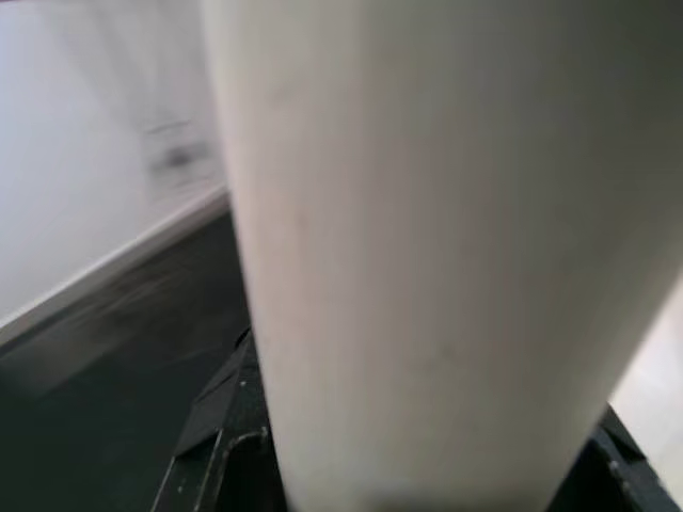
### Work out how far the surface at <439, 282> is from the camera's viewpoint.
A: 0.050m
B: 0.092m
A

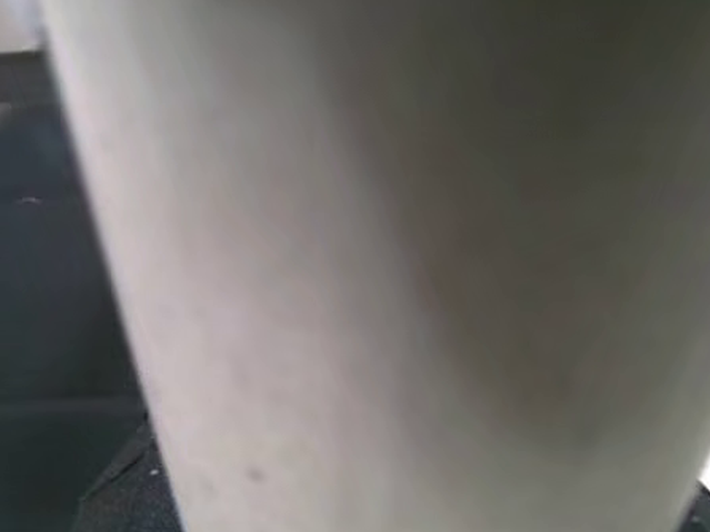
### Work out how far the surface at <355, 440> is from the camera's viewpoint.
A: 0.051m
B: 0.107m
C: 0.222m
A

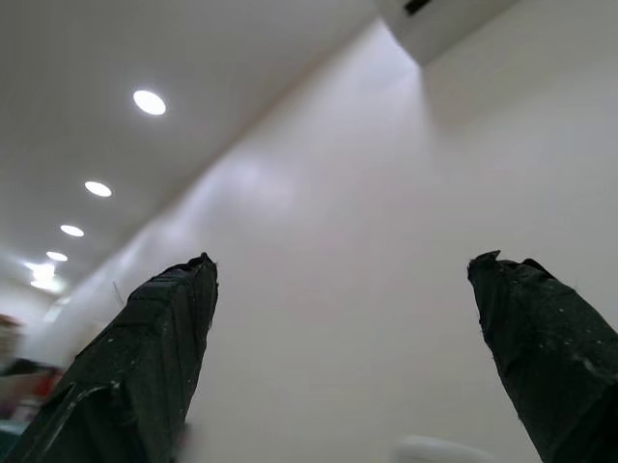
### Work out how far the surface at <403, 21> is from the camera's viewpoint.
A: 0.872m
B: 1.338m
A

